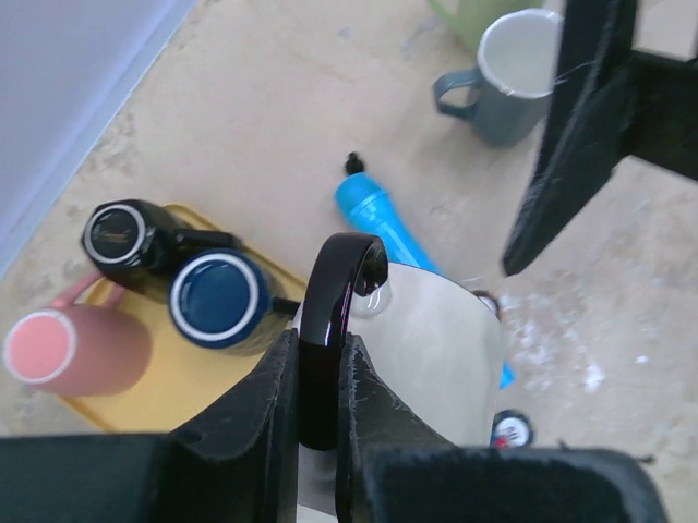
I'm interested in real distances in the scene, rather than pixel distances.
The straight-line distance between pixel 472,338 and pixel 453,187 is 0.333 m.
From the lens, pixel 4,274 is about 0.482 m away.
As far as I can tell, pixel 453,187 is 0.474 m from the camera.
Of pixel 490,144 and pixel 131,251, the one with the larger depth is pixel 490,144.
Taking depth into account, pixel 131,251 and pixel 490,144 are 0.354 m apart.
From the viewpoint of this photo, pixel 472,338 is 0.163 m away.
